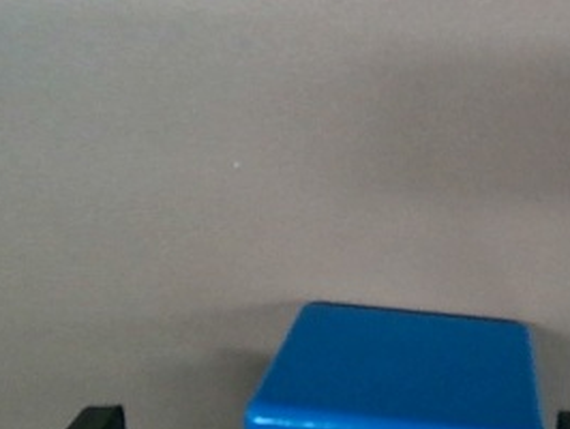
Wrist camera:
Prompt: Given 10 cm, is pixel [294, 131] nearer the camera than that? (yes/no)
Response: no

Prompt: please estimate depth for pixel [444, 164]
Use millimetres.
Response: 170 mm

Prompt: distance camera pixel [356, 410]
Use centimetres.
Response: 14 cm

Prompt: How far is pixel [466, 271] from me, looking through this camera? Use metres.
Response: 0.18 m

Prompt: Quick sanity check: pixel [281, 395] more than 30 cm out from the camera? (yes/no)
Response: no

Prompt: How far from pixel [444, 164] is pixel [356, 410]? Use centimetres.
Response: 5 cm

